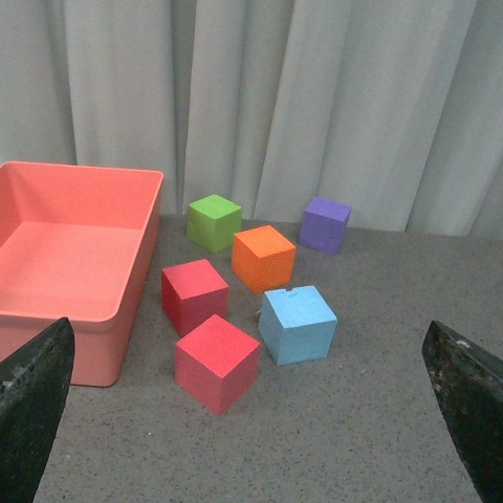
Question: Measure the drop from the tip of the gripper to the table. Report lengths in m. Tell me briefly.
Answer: To bring its tips level with the table, the hand must descend 0.279 meters.

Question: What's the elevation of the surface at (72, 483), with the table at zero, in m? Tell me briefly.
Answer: Measured up from the table, the surface at (72, 483) is at 0.000 meters.

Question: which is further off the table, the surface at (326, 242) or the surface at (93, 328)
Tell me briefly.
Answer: The one that's higher is the surface at (93, 328).

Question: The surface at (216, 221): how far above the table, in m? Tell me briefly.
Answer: The surface at (216, 221) is 0.055 meters above the table.

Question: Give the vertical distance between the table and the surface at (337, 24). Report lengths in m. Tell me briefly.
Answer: The surface at (337, 24) is 0.311 meters above the table.

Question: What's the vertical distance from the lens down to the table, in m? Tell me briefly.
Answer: The camera is 0.350 meters above the table.

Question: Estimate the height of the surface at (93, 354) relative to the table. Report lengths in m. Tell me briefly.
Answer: Measured up from the table, the surface at (93, 354) is at 0.056 meters.

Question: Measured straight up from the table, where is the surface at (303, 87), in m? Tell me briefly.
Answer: The surface at (303, 87) is 0.228 meters above the table.

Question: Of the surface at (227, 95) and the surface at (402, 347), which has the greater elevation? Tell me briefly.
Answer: The one that's higher is the surface at (227, 95).

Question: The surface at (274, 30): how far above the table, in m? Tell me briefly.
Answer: The surface at (274, 30) is 0.297 meters above the table.

